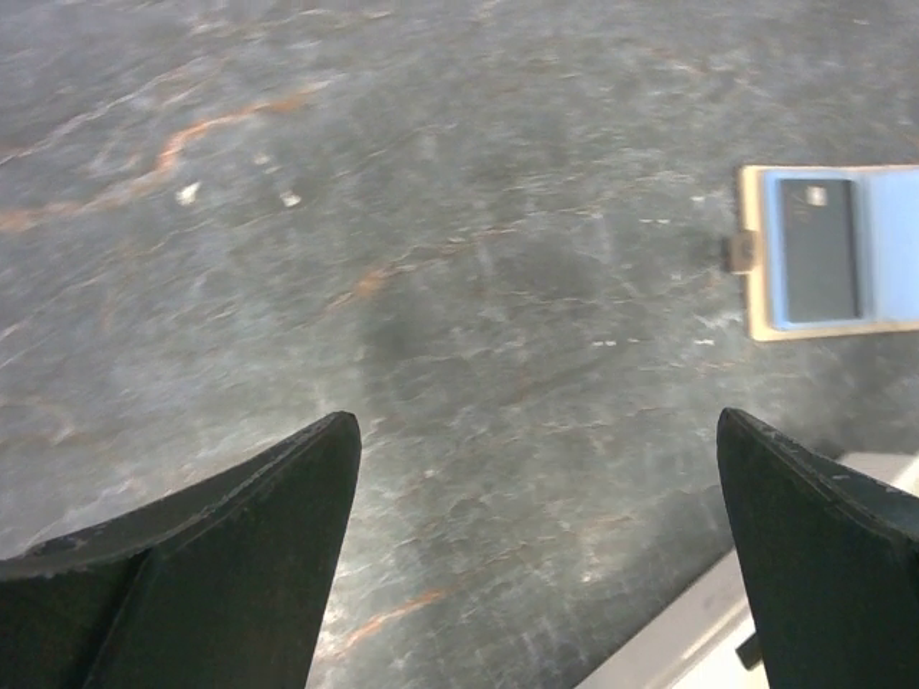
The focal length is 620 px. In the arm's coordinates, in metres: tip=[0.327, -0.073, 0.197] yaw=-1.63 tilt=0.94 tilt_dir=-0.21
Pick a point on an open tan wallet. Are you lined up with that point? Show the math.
Open tan wallet: at (916, 244)
Spot straight below the gripper: (470, 396)
Gap right in the image: about 0.277 m
Gap up in the image: about 0.092 m
Image right, in the arm's axes = (cos(yaw), sin(yaw)) = (cos(-1.63), sin(-1.63)) = (-0.059, -0.998)
Image up, in the arm's axes = (-sin(yaw), cos(yaw)) = (0.998, -0.059)
Move = gap right * image right + gap up * image up = 0.277 * (-0.059, -0.998) + 0.092 * (0.998, -0.059) = (0.075, -0.282) m
Goal = tip + move = (0.327, -0.073) + (0.075, -0.282) = (0.402, -0.355) m
Length of the move = sqrt(0.075^2 + (-0.282)^2) = 0.292 m
Lined up (within 0.02 m)? 0.292 >= 0.02, so no
